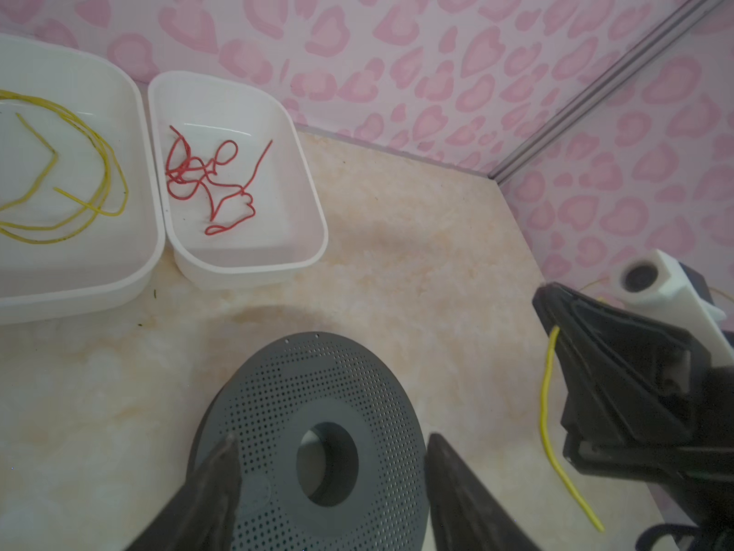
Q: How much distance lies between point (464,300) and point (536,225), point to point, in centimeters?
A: approx. 38.3 centimeters
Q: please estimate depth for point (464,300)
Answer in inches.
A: approx. 21.1 inches
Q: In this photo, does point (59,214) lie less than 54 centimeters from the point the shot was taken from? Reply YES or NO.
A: YES
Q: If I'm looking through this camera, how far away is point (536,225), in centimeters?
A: approx. 79.3 centimeters
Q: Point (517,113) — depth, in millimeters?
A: approx. 684 millimeters
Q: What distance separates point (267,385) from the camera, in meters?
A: approx. 0.238 meters
